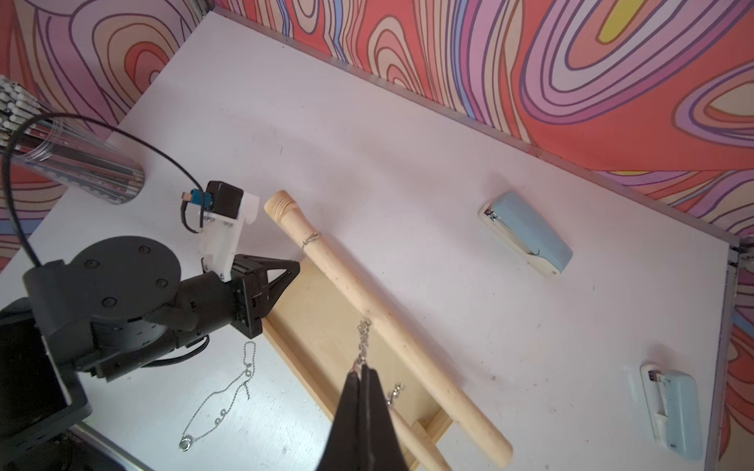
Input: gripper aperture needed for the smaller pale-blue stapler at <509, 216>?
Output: 2.7 inches
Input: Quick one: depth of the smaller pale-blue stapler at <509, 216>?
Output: 16.4 inches
